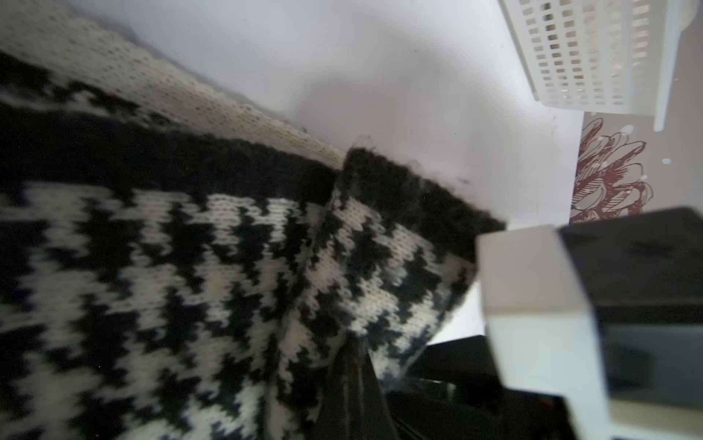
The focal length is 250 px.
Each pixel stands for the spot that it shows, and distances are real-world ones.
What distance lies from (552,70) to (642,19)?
81 millimetres

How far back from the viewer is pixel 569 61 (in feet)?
0.781

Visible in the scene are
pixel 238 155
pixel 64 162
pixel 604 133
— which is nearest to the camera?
pixel 64 162

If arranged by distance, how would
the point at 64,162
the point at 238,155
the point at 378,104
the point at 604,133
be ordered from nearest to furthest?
1. the point at 64,162
2. the point at 238,155
3. the point at 378,104
4. the point at 604,133

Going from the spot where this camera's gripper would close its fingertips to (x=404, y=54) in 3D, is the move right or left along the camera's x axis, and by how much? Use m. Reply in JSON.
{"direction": "right", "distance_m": 0.035}

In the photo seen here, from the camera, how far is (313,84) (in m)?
0.122

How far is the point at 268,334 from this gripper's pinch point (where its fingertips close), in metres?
0.036

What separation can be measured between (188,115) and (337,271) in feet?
0.239

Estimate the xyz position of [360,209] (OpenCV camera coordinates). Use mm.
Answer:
(4, -2, 88)

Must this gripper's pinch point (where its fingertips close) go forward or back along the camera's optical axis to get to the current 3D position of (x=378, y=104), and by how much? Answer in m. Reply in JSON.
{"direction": "forward", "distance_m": 0.054}

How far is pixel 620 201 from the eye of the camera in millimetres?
516

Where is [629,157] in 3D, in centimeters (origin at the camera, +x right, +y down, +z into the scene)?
(57.6, -11.2, 50.7)

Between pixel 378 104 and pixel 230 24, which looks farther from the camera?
pixel 378 104

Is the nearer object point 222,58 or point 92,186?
point 92,186

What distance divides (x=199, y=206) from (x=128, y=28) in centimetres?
5.7

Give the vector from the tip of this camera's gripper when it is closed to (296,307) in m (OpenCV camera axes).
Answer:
(-0.021, -0.017, 0.000)

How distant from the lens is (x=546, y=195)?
0.393 metres

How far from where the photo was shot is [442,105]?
192 millimetres

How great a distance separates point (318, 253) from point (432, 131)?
5.50 inches

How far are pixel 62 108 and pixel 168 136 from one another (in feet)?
0.076

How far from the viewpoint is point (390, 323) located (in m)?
0.087

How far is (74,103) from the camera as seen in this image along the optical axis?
68mm

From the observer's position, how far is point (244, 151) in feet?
0.311

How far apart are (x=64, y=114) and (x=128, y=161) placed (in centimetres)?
1.6

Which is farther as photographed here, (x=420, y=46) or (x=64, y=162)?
(x=420, y=46)

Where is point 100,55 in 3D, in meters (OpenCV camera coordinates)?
(-0.073, -0.044, 0.072)

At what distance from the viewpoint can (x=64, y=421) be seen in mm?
71
